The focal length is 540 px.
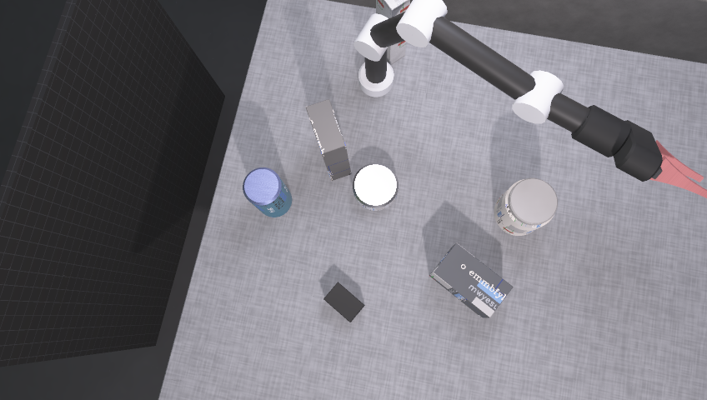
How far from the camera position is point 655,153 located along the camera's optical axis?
2.327 ft

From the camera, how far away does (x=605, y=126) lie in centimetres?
74.2

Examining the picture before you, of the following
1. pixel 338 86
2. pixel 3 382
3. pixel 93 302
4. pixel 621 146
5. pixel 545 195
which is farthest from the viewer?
pixel 3 382

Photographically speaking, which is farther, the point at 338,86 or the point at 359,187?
the point at 338,86

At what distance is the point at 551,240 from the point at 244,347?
58.9cm

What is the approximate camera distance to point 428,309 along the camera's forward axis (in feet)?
3.172

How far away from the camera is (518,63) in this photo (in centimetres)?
105.7

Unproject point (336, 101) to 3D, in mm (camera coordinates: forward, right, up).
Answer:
(1059, -34, 194)

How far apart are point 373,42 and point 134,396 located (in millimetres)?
1359

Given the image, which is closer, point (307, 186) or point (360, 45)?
point (360, 45)

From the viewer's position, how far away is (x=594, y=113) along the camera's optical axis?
74.5 centimetres

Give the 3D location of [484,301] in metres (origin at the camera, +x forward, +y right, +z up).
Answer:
(0.892, 0.218, -0.168)

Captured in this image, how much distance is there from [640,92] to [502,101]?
26.4 cm

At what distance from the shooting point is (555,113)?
0.760 m

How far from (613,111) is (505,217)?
0.326 metres

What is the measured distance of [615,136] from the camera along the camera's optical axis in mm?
741

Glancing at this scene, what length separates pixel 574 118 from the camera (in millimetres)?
754
